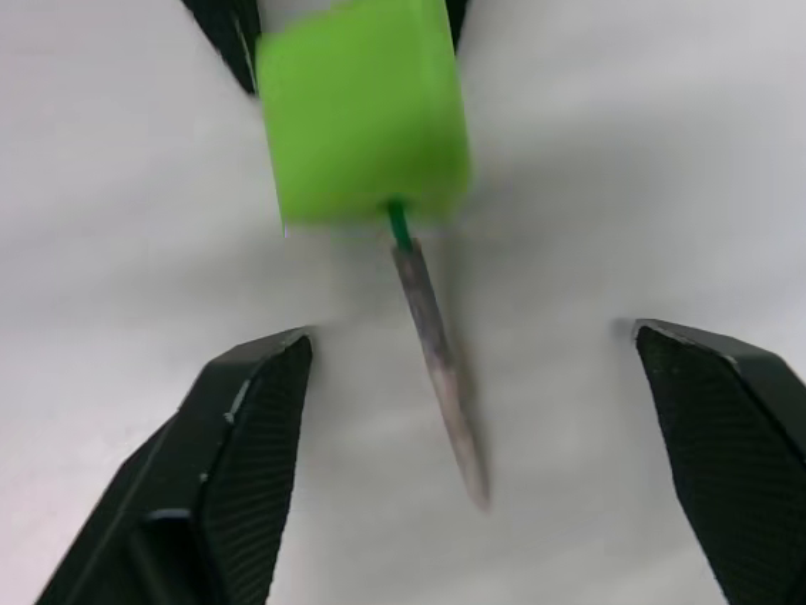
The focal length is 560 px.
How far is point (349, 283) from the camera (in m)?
0.103
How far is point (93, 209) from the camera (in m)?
0.099
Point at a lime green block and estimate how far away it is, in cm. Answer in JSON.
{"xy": [359, 81], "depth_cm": 7.8}
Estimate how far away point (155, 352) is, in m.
0.100
